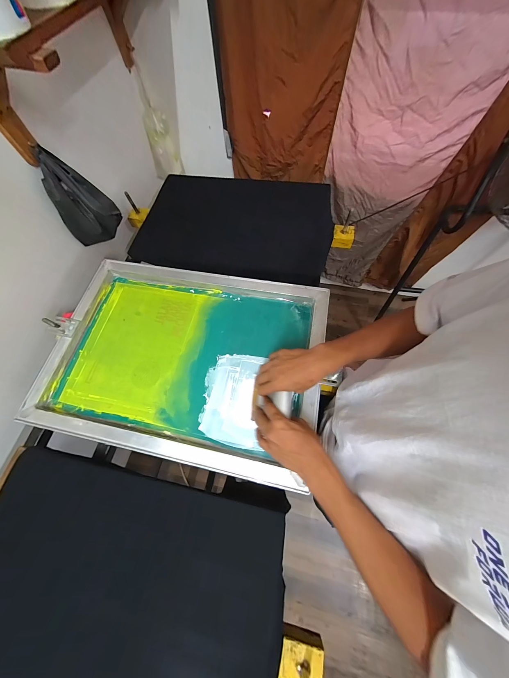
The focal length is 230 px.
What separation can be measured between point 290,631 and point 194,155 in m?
1.515

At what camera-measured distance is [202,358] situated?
574mm

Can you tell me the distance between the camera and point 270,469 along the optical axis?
0.452 m

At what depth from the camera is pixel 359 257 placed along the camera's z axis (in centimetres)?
127.3

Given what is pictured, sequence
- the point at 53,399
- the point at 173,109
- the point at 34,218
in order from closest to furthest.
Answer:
1. the point at 53,399
2. the point at 34,218
3. the point at 173,109

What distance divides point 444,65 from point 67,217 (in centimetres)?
111.8

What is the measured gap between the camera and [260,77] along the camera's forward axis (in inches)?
29.42

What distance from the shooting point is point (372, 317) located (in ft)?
5.003

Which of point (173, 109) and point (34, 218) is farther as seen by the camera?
point (173, 109)

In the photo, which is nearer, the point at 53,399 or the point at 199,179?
the point at 53,399

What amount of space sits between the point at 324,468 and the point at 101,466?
505mm

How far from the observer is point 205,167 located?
107.2 cm

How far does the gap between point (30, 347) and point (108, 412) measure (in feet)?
1.492

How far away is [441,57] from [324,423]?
1.009m

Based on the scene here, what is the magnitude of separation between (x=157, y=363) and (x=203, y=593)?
46.1cm

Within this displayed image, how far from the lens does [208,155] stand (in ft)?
3.361

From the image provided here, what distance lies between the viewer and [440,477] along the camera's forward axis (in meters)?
0.205

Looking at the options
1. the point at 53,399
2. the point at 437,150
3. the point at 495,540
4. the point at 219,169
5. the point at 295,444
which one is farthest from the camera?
the point at 219,169

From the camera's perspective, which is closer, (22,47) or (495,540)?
(495,540)

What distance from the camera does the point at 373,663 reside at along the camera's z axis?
92.9 centimetres

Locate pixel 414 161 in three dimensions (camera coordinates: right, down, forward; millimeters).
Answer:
(577, -643, 827)

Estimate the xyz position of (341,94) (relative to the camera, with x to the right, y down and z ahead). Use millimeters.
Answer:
(285, -799, 747)

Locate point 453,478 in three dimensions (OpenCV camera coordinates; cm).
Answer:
(16.7, 11.8, 19.3)
